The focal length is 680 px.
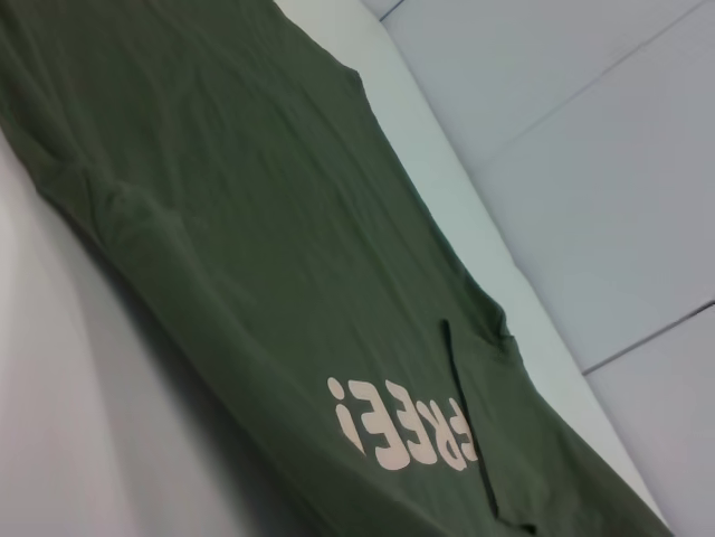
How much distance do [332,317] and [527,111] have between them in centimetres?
81.4

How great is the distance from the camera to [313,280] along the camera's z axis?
420 mm

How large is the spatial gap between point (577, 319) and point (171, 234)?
794mm

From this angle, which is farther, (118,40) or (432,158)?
(432,158)

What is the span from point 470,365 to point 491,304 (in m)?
0.121

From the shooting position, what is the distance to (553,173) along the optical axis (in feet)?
3.477

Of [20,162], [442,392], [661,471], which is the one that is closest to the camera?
[20,162]

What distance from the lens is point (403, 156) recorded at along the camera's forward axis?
32.53 inches

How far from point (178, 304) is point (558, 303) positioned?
0.812 metres

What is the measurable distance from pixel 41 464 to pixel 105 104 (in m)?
0.201

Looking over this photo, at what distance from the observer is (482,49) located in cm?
118.5

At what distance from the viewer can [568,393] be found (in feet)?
2.682

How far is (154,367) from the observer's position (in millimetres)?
268

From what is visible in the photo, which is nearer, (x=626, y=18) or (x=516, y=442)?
(x=516, y=442)

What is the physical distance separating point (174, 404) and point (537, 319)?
0.739 meters

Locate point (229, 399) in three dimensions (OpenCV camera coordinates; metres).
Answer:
(-0.050, 0.052, 0.281)

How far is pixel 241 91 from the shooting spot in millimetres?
506

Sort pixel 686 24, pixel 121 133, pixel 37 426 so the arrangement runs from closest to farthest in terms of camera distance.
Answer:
pixel 37 426 → pixel 121 133 → pixel 686 24

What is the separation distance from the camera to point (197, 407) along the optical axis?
27.4 centimetres

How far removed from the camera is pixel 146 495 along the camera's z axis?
23.1 cm

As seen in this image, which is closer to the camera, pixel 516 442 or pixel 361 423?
pixel 361 423

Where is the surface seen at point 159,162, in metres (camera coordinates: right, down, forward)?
(-0.099, -0.058, 0.355)

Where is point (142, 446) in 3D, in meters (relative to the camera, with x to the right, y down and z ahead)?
(-0.073, 0.061, 0.241)
